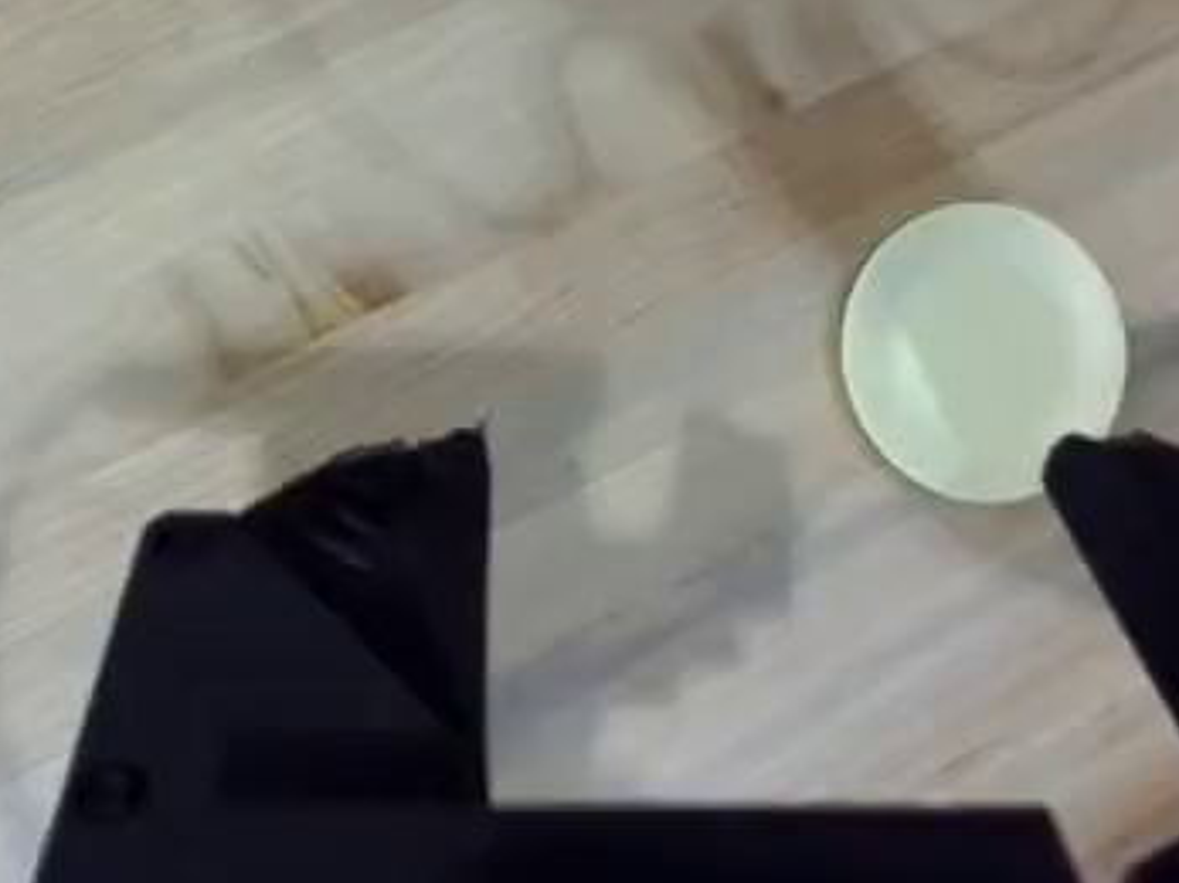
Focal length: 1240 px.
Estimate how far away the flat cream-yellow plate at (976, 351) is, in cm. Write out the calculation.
True span ≈ 11.7 cm
Edges: (874, 449), (1086, 248)
Apparent span = √((1086 − 874)² + (449 − 248)²) = 292 px
Distance = focal length × true span / apparent span = 1240 × 11.7 / 292 = 49.7 cm
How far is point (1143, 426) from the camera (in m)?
0.49
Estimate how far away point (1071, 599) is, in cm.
47.8
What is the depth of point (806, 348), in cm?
47.2
